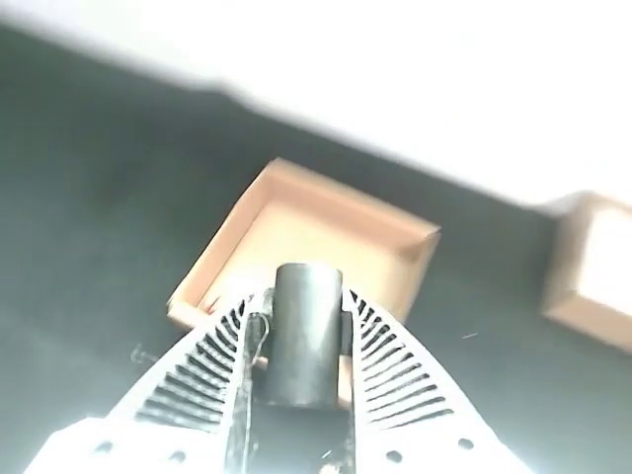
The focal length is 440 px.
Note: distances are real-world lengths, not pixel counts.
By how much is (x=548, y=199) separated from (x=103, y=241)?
0.427 meters

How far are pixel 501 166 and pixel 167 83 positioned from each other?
370 mm

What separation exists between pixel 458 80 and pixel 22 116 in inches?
17.28

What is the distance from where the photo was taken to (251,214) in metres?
0.406

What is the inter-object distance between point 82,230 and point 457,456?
40.7 centimetres

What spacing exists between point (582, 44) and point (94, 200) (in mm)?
428

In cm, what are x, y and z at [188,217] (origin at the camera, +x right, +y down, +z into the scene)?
(-13.0, -1.8, 41.4)

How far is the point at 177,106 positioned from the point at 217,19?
0.099m

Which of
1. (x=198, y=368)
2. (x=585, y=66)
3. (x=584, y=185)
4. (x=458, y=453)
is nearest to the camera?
(x=458, y=453)

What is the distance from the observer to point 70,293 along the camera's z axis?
14.63 inches

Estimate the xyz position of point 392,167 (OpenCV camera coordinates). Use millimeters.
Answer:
(67, -73, 466)

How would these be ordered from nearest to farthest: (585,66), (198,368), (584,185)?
(198,368) → (585,66) → (584,185)

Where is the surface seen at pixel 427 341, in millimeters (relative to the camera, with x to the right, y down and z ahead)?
(83, 87, 375)

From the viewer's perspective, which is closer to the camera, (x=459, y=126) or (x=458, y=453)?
(x=458, y=453)

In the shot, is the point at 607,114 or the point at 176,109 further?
the point at 176,109

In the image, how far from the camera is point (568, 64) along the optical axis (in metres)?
0.343

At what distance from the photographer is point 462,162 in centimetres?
46.1

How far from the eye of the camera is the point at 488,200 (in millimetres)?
452

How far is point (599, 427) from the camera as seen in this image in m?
0.350

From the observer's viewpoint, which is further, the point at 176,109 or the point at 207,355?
the point at 176,109

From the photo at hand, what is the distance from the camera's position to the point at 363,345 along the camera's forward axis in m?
0.108

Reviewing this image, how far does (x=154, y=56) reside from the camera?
51.8 centimetres

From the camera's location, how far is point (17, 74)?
49.2cm
